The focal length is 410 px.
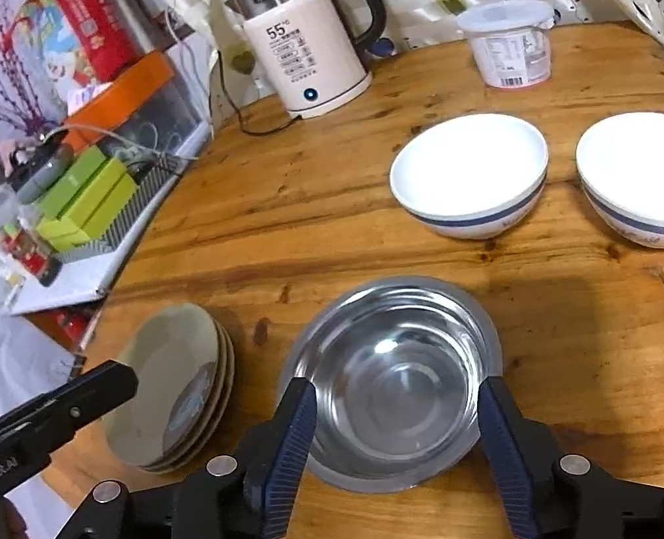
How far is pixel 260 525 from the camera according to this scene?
0.065 m

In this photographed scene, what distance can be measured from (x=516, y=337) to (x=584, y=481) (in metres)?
0.174

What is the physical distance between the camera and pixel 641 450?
14.6 cm

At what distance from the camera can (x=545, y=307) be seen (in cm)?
22.8

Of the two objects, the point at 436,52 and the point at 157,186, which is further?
the point at 157,186

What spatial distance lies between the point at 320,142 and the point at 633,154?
1.232 feet

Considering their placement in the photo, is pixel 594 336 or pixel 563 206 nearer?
pixel 594 336

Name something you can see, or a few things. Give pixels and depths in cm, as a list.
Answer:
- steel bowl [395, 382]: 24.3 cm

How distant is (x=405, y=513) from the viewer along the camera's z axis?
0.190 meters

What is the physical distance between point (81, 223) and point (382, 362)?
61.4 cm

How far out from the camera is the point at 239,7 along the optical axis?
19.29 inches

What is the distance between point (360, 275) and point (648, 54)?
477 mm

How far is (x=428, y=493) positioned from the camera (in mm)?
191

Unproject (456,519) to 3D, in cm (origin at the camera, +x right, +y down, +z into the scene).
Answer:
(6.1, 13.1, 17.5)

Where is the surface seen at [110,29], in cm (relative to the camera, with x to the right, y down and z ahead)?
(-48.4, -49.3, 64.4)

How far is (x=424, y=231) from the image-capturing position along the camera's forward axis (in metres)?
0.319

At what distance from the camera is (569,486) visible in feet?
0.207

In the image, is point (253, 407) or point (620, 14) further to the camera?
point (620, 14)
